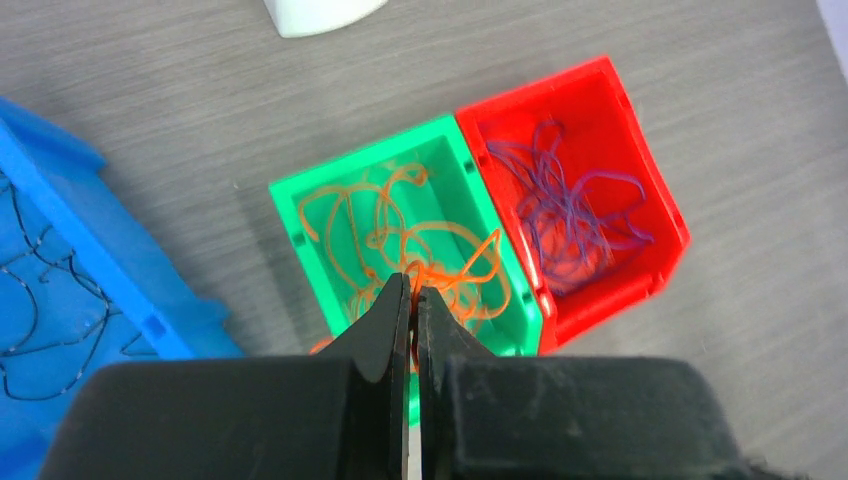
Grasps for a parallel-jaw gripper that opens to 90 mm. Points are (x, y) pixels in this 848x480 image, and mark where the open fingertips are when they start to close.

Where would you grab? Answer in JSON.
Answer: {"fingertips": [[431, 231], [532, 213]]}

